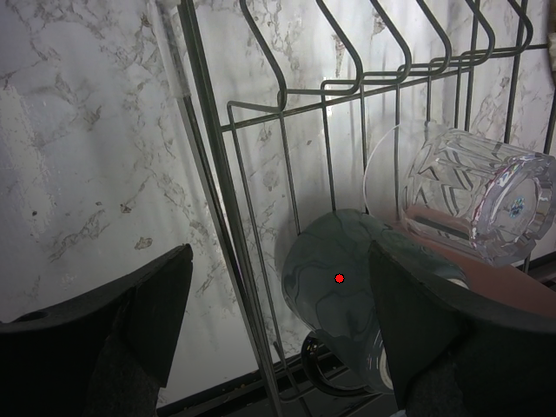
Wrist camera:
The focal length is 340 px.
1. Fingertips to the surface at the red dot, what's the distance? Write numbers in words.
Six centimetres.
